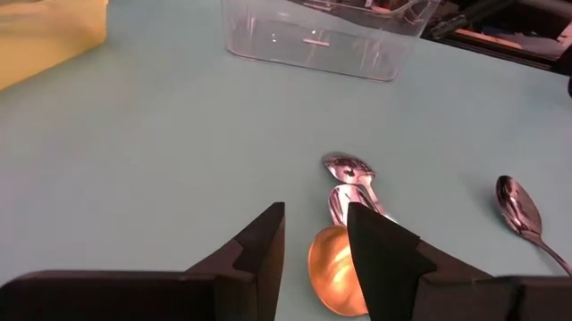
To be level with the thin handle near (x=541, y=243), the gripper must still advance 90 mm.
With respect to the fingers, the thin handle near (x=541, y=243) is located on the right.
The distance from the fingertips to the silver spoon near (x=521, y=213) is 212 mm.
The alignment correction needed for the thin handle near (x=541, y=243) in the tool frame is 184 mm right and 78 mm down.
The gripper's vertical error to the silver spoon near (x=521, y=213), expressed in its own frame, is 60 mm down.
